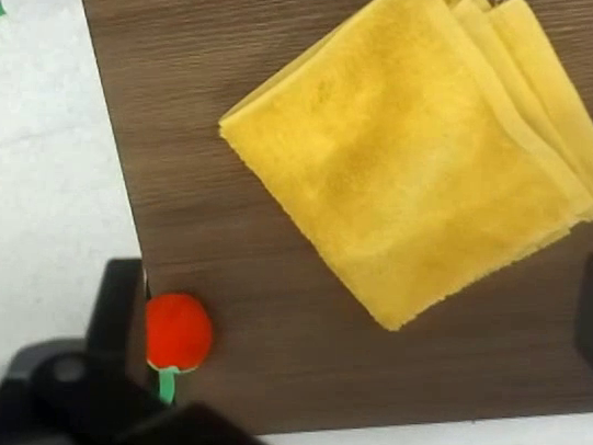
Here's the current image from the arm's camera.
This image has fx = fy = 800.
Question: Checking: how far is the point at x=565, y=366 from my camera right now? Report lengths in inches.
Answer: The point at x=565, y=366 is at a depth of 22.2 inches.

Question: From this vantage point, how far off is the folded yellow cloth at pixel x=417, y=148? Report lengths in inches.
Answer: Along the camera's viewing axis, the folded yellow cloth at pixel x=417, y=148 is 19.8 inches out.

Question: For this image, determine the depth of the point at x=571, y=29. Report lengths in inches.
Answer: The point at x=571, y=29 is at a depth of 18.8 inches.

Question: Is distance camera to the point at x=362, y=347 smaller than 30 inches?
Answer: yes

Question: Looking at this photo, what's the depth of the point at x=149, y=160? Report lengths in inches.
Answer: The distance between the lens and the point at x=149, y=160 is 20.9 inches.

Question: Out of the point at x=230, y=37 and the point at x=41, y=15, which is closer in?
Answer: Of the point at x=230, y=37 and the point at x=41, y=15, nearest the camera position is the point at x=230, y=37.

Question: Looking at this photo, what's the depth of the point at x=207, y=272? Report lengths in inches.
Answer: Seen from the camera, the point at x=207, y=272 lies at a depth of 22.0 inches.

